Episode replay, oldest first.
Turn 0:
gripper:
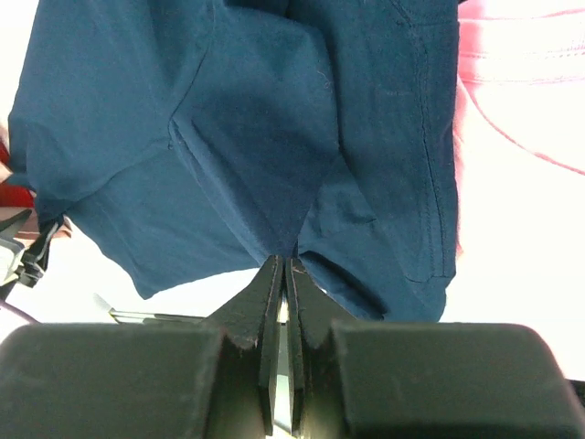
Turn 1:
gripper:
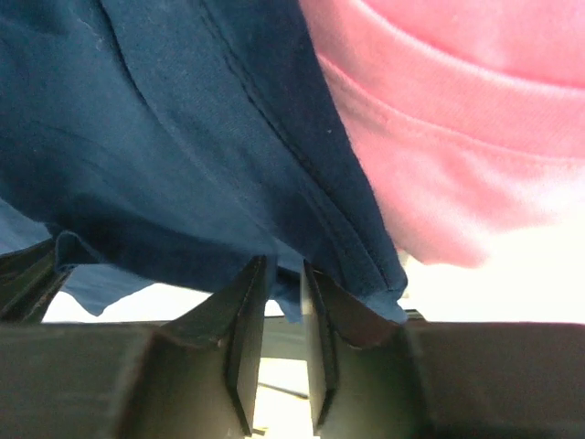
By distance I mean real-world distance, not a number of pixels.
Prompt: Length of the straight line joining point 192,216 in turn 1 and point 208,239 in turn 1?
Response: About 1.7 centimetres

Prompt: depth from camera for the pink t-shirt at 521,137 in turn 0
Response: About 15.3 centimetres

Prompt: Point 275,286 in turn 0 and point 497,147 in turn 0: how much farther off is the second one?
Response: About 5.0 centimetres

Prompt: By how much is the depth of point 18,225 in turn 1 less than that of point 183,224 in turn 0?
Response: 12.1 centimetres

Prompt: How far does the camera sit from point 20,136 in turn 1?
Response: About 14.6 centimetres

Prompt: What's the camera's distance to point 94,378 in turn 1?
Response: About 3.7 centimetres

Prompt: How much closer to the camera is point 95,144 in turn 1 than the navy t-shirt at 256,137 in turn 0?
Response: 5.9 centimetres

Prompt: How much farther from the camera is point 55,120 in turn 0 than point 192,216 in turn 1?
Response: 22.5 centimetres

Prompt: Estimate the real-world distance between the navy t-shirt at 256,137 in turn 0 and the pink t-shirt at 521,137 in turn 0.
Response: About 12.5 centimetres

